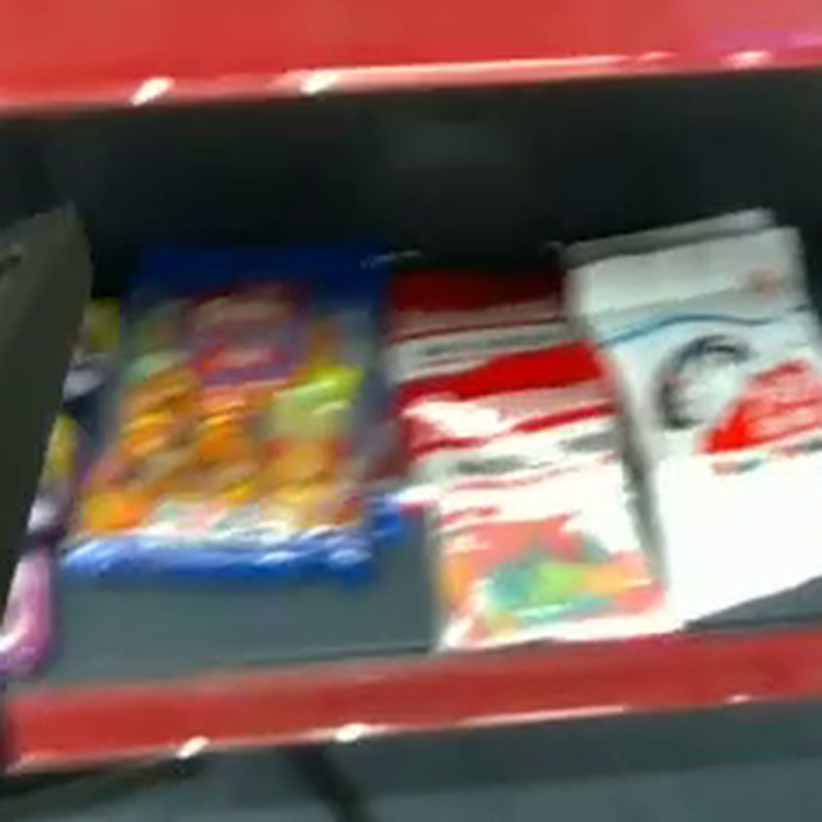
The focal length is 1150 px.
What would a ruler say the snack bags is, lengthwise?
[A] 75.1 cm
[B] 16.2 cm
[C] 45.0 cm
[D] 27.0 cm
Answer: B
I need the width of the snack bags.
[A] 10.9 cm
[B] 21.9 cm
Answer: A
